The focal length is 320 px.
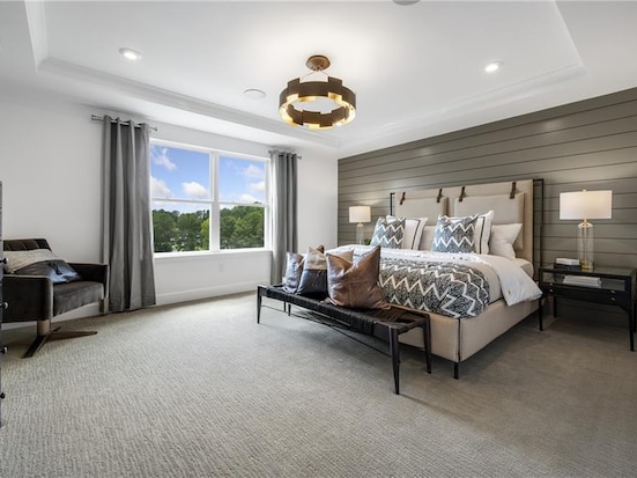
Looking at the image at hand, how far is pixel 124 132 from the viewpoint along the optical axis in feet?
12.3

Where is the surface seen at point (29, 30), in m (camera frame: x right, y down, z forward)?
(-2.04, -1.47, 2.19)

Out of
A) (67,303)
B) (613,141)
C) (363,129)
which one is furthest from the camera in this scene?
(363,129)

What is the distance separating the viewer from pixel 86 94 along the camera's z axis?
3.25m

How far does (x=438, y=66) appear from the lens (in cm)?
299

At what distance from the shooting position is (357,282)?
2.42 metres

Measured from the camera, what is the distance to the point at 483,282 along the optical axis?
97.3 inches

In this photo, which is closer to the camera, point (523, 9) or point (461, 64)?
point (523, 9)

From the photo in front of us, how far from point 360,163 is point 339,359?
418 centimetres

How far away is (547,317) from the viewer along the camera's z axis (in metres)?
3.67

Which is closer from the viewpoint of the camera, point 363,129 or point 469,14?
point 469,14

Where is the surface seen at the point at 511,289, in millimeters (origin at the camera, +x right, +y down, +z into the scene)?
(1674, 442, 2798)

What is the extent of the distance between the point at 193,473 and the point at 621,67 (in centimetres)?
427

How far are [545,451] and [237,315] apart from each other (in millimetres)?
2949

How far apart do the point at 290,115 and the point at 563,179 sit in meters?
3.12

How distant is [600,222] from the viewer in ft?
11.2

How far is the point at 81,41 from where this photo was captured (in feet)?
8.26

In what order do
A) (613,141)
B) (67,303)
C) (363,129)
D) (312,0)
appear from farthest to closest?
(363,129) > (613,141) > (67,303) > (312,0)

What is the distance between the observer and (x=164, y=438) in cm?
157

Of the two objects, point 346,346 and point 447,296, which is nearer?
point 447,296

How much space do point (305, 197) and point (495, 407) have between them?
14.8 feet

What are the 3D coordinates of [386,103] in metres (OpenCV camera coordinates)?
(0.82, -1.64, 3.88)

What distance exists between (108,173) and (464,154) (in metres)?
4.56
